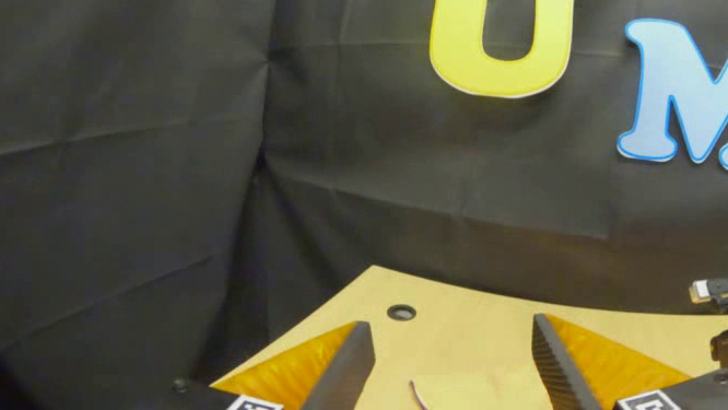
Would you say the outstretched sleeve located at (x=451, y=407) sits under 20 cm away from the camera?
No.

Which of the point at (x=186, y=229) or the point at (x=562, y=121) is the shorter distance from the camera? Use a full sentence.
Out of the point at (x=186, y=229) and the point at (x=562, y=121), closest to the camera is the point at (x=562, y=121).

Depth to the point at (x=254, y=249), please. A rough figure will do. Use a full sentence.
The estimated depth of the point at (x=254, y=249) from the camera is 109 cm.

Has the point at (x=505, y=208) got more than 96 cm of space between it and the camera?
No.

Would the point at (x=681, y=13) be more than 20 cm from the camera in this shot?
Yes.

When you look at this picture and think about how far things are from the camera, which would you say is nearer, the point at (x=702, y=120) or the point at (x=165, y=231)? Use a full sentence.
Of the two, the point at (x=702, y=120) and the point at (x=165, y=231), the one nearest the camera is the point at (x=702, y=120).

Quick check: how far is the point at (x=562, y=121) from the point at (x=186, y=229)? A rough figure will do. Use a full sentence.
The segment joining the point at (x=562, y=121) and the point at (x=186, y=229) has a length of 96 cm.

